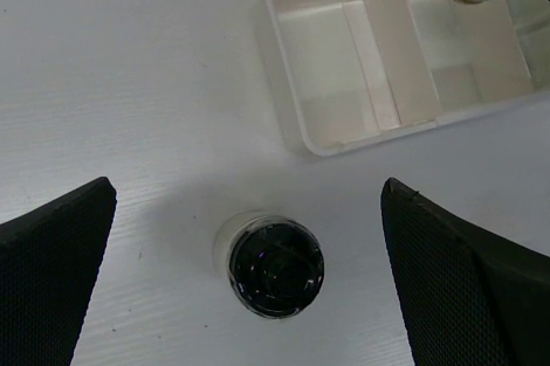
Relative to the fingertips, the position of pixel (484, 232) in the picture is lower.
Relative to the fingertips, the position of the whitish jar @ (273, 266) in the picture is lower.
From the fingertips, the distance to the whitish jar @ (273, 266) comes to 12 centimetres.
